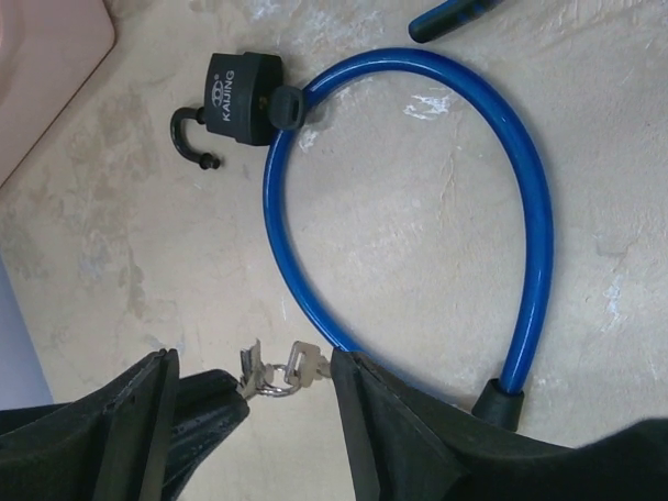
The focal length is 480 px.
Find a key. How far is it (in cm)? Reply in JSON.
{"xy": [286, 107], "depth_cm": 29.6}
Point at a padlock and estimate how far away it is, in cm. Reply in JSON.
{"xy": [237, 98], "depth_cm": 30.5}
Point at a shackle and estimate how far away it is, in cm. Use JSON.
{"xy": [186, 131], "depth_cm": 38.1}
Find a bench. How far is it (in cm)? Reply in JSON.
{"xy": [404, 253], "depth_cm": 29.1}
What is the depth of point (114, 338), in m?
0.530
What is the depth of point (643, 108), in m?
0.205
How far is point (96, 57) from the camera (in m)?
0.402
